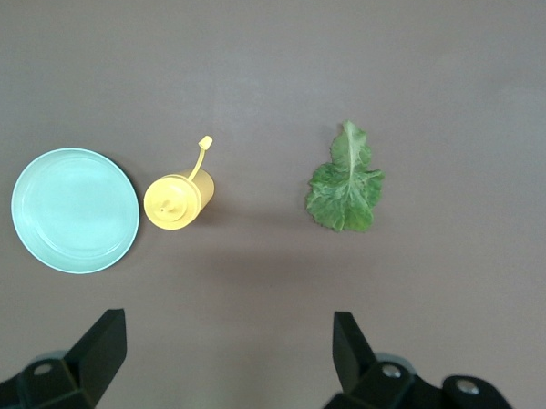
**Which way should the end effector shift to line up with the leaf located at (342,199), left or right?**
right

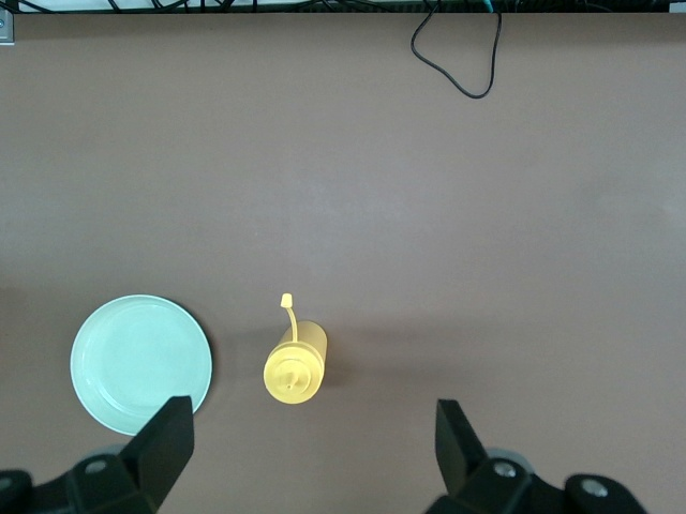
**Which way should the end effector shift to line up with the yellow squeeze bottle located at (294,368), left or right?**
left

